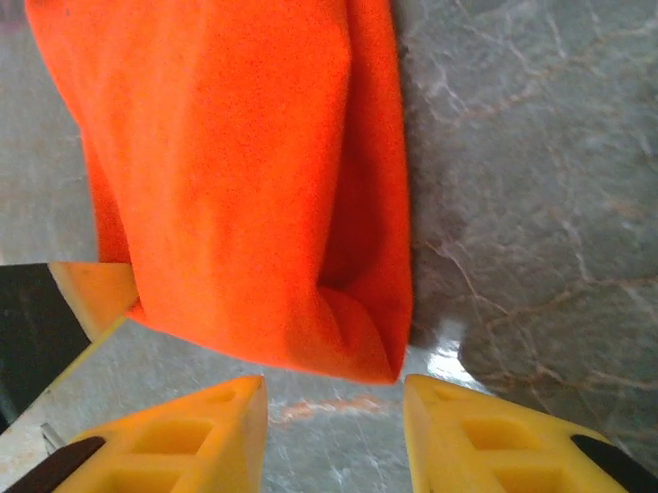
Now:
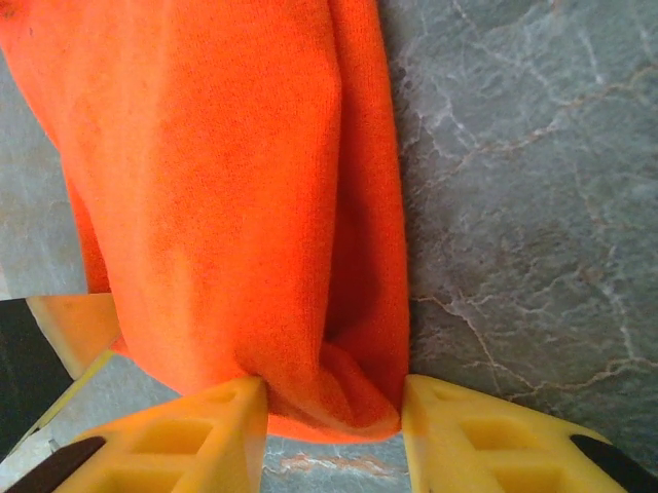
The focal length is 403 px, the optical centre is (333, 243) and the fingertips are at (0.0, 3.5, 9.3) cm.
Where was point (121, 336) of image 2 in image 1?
[137, 299]
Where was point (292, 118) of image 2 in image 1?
[311, 86]
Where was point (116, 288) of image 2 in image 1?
[134, 252]
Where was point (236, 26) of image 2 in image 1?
[266, 7]
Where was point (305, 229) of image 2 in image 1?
[320, 181]
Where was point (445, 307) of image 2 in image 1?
[437, 250]
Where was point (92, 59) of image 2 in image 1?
[128, 36]
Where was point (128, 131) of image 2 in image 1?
[159, 102]
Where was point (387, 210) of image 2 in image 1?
[391, 163]
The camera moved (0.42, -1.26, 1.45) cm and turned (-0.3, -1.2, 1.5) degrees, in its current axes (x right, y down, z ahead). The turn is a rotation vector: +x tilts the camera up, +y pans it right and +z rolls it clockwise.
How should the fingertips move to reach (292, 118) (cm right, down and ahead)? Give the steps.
Same point in image 1: (311, 86)
Lens distortion: small
Without the rotation = (311, 86) rotated by (0.3, 1.2, -1.5) degrees = (315, 84)
Shift in y = 84 - 118 = -34 px
Pixels from centre = 84 - 243 = -159 px
Depth = (focal length × move down - pixels from centre × move ahead) / shift = (403 × (-1.26) - (-159) × 1.45) / (-34) = (-507.78 - (-230.55)) / (-34) = -277.23 / (-34) = 8.2 cm
Right of the camera = (x - centre x) × depth / focal length = (292 - 333) × 8.2 / 403 = -0.8 cm
Down from the camera = (y - centre y) × depth / focal length = (118 - 243) × 8.2 / 403 = -2.5 cm
From the fingertips = (right, down, depth) - fingertips = (-0.8, -2.5, 8.2) - (0.0, 3.5, 9.3) = (-0.8, -6.0, -1.1) cm
Would the fingertips close on that exact spot? no
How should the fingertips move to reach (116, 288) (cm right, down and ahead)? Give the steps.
Same point in image 1: (134, 252)
Lens distortion: small
Without the rotation = (134, 252) rotated by (0.3, 1.2, -1.5) degrees = (145, 255)
Shift in y = 255 - 288 = -33 px
Pixels from centre = 255 - 243 = 12 px
Depth = (focal length × move down - pixels from centre × move ahead) / shift = (403 × (-1.26) - 12 × 1.45) / (-33) = (-507.78 - 17.4) / (-33) = -525.18 / (-33) = 15.9 cm
Right of the camera = (x - centre x) × depth / focal length = (116 - 333) × 15.9 / 403 = -8.6 cm
Down from the camera = (y - centre y) × depth / focal length = (288 - 243) × 15.9 / 403 = 1.8 cm
From the fingertips = (right, down, depth) - fingertips = (-8.6, 1.8, 15.9) - (0.0, 3.5, 9.3) = (-8.6, -1.7, 6.6) cm
Would the fingertips close on that exact spot? no
